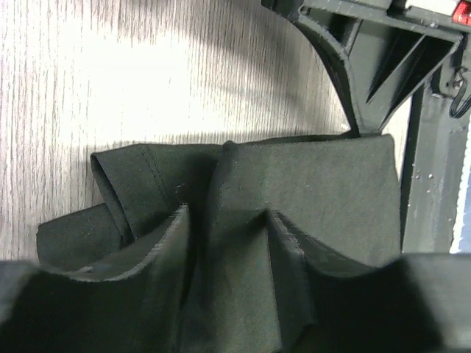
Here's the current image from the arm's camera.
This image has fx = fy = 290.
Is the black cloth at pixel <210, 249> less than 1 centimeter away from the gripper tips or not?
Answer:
Nope.
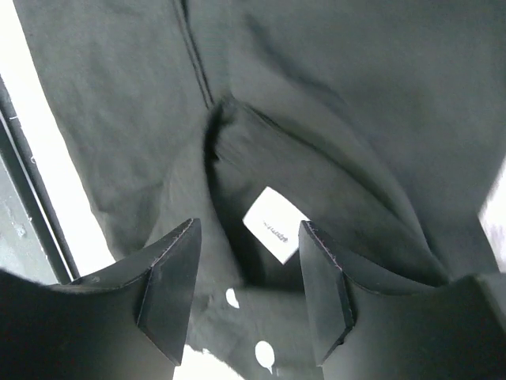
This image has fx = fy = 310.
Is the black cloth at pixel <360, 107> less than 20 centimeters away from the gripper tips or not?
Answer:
Yep.
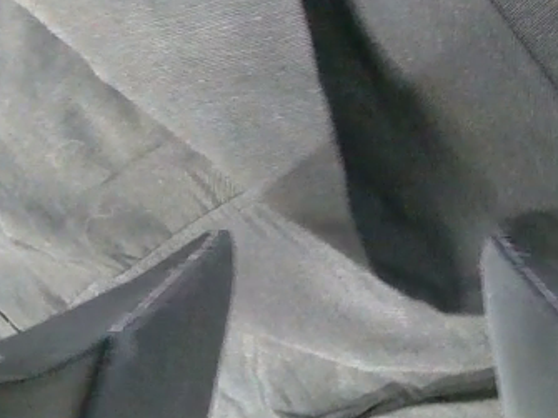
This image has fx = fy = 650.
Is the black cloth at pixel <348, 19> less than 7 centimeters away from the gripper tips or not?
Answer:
Yep.
